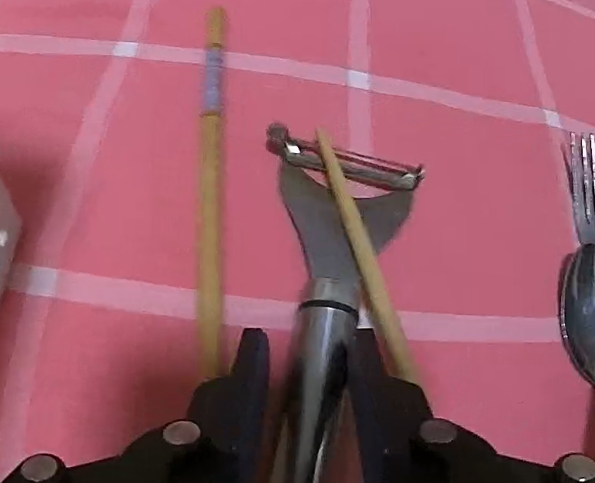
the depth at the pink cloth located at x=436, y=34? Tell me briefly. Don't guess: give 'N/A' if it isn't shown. Roughly 8.3 in.
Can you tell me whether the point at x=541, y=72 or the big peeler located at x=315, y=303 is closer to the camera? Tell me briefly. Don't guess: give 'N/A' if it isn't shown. the big peeler located at x=315, y=303
